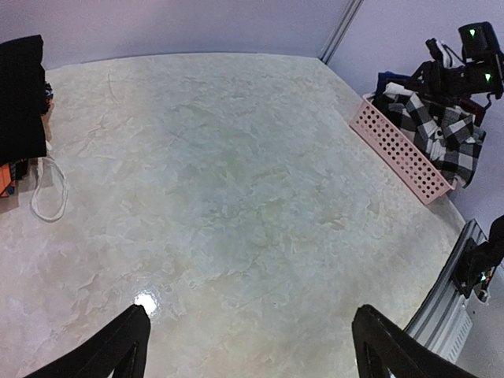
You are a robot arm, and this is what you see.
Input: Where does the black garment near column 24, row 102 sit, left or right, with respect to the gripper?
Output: left
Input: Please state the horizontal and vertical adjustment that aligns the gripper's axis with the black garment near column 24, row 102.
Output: 285mm left and 78mm up
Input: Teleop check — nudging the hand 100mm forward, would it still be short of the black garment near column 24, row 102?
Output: yes
